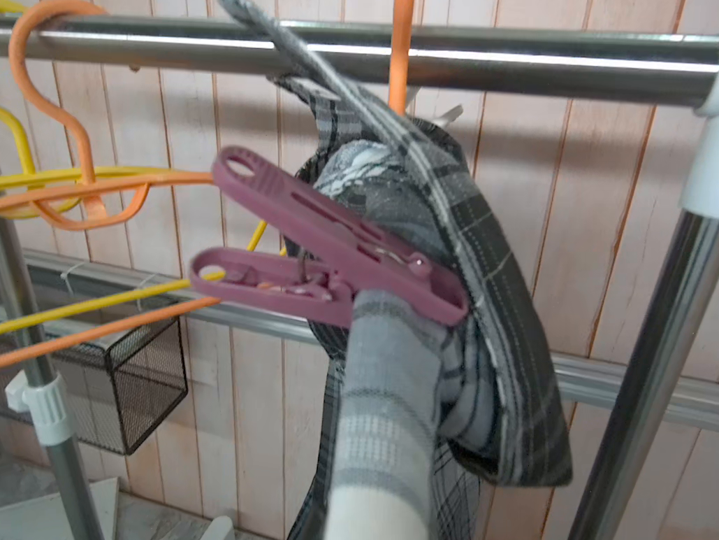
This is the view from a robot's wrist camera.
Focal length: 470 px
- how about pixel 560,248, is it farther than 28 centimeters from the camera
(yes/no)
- yes
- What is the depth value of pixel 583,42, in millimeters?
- Around 167 millimeters.
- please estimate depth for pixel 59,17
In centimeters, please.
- Close to 24.0 centimeters.
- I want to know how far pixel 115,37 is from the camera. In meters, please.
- It's 0.228 meters away.
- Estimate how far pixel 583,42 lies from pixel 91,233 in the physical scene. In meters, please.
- That's roughly 0.655 meters.
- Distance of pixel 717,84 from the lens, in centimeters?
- Looks like 15.6 centimeters.
